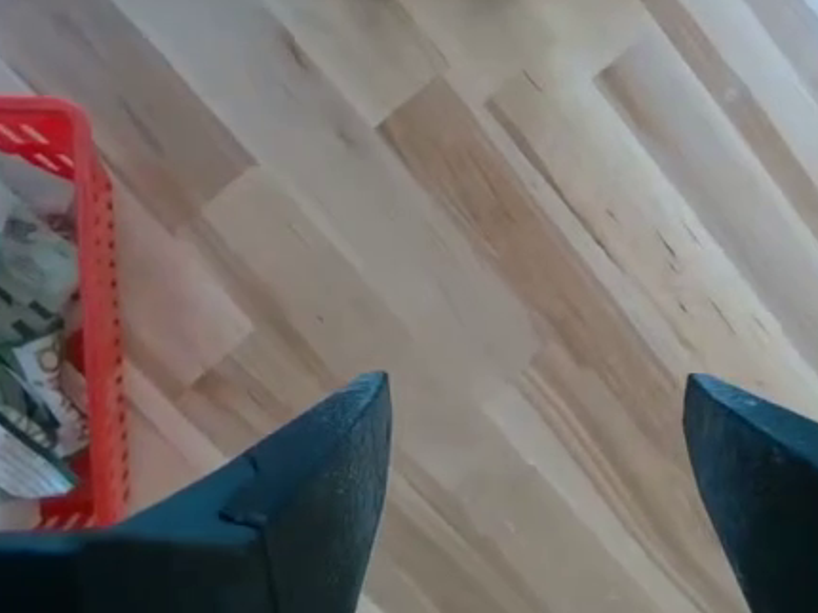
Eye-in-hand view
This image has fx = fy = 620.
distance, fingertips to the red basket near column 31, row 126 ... 7.2 inches.
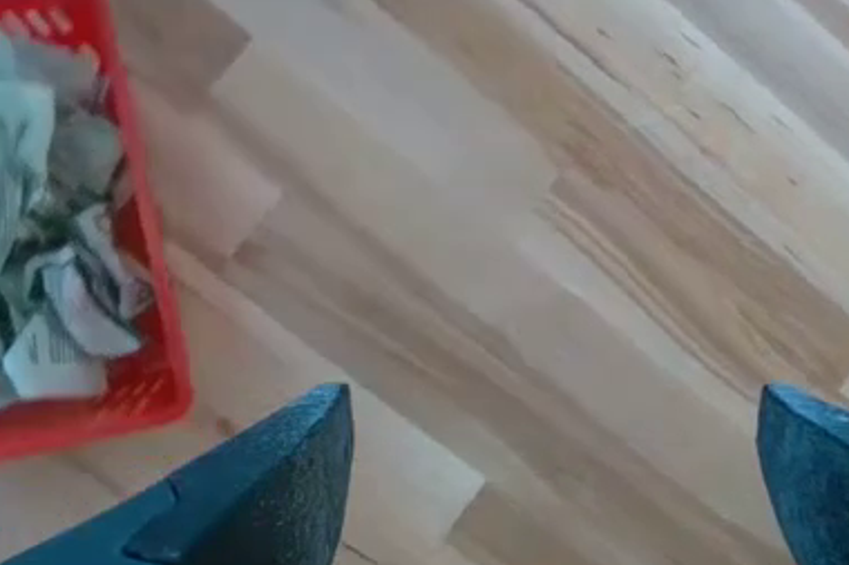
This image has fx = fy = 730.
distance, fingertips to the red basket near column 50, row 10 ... 9.5 inches.
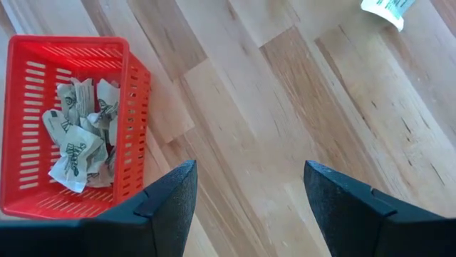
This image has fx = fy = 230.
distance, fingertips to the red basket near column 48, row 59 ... 9.1 inches.
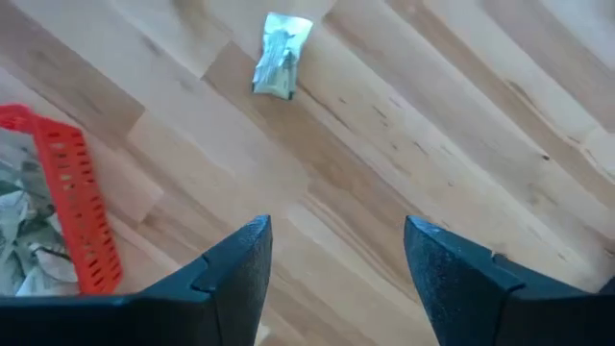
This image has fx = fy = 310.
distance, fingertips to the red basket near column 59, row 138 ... 8.4 inches.
